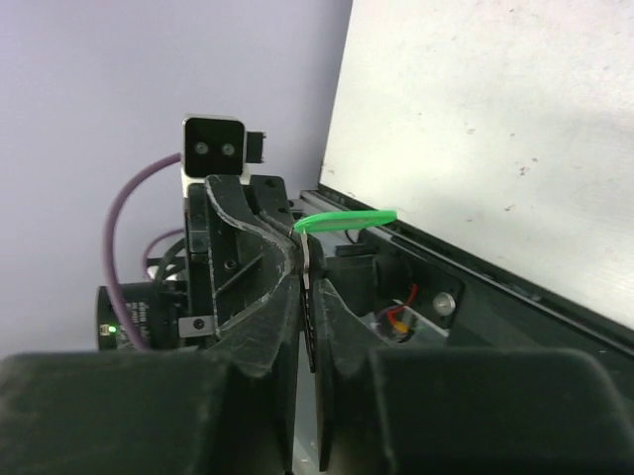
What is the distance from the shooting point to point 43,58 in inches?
18.73

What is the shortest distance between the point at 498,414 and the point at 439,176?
503mm

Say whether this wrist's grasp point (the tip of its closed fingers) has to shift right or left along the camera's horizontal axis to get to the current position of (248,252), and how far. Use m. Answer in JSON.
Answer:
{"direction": "left", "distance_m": 0.033}

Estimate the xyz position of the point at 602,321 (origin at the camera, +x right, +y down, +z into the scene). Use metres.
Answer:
(0.268, 0.079, 0.359)

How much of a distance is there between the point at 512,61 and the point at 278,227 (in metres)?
0.371

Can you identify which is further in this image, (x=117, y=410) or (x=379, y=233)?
(x=379, y=233)

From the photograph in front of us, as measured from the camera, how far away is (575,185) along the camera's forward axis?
0.371 metres

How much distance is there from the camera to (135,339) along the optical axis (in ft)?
0.841

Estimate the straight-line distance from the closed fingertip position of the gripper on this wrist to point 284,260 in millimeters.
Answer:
16

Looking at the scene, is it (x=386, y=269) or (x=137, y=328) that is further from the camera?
(x=386, y=269)

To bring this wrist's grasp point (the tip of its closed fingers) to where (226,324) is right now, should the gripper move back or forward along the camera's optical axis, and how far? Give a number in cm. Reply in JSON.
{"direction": "forward", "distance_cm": 5.3}

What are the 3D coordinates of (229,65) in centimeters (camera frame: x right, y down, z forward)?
(-13.3, -26.4, 60.1)

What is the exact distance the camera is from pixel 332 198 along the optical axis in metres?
0.708

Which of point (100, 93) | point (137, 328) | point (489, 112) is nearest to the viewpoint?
point (137, 328)

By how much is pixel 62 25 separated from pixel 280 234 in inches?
19.28

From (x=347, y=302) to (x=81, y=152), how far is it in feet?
1.381

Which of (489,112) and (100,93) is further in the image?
(100,93)

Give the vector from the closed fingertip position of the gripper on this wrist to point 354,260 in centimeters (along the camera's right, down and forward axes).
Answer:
(4.9, 1.0, 30.9)

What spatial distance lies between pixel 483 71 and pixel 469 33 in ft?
0.179

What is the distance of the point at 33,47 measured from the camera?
0.466 metres

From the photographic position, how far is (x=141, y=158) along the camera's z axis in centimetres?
58.7

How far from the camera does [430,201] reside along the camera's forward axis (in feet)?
1.697

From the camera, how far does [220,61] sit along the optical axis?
23.28 inches

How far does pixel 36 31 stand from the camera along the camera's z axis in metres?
0.462

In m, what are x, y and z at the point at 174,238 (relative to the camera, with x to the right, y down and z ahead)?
(-0.238, 0.005, 0.662)

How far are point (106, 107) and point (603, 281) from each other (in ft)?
2.046

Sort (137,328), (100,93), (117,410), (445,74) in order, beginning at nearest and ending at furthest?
(117,410) < (137,328) < (445,74) < (100,93)
